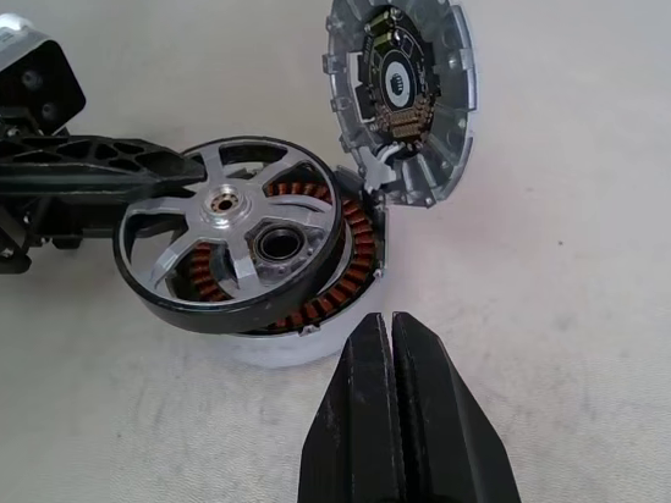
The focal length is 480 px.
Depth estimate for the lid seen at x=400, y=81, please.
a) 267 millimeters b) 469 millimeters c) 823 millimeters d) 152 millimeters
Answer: d
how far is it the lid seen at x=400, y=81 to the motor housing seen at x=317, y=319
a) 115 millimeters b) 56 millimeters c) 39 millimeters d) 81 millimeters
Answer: d
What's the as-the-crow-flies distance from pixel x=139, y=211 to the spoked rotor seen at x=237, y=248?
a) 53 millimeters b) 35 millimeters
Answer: b
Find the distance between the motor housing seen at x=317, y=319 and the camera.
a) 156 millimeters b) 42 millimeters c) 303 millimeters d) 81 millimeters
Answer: a
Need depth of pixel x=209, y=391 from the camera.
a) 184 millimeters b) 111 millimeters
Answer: a
